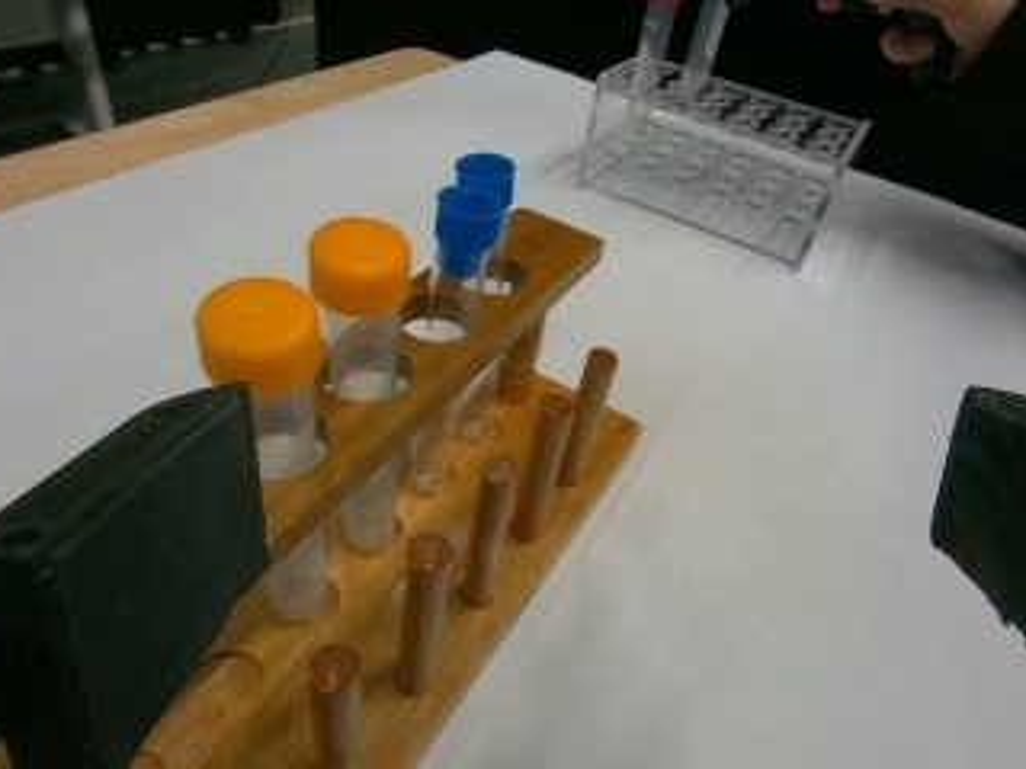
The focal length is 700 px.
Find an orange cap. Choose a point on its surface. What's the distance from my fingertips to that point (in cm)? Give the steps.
Where the fingertips would meet: pixel (591, 431), depth ≈ 11.4 cm
Orange cap: pixel (261, 344), depth ≈ 11.6 cm
Ahead = object depth - fingertip depth = 11.6 - 11.4 = 0.2 cm
Right of the fingertips ≈ -5.5 cm
Down from the fingertips ≈ -1.4 cm
Total distance = √(ahead² + right² + down²) = √(0.2² + (-5.5)² + (-1.4)²) = 5.7 cm
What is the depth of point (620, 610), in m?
0.23
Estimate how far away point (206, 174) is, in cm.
41.0
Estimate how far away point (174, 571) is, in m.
0.07
